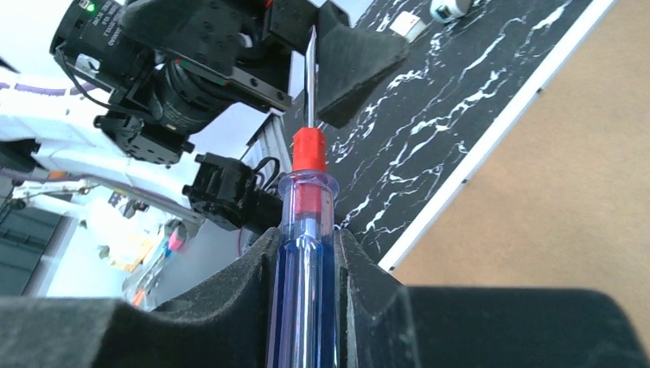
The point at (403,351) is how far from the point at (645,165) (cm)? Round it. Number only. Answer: 28
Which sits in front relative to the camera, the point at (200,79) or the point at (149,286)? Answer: point at (200,79)
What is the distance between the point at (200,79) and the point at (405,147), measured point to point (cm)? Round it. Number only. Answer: 26
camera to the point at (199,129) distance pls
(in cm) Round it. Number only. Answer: 32
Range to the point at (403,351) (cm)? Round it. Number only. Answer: 4
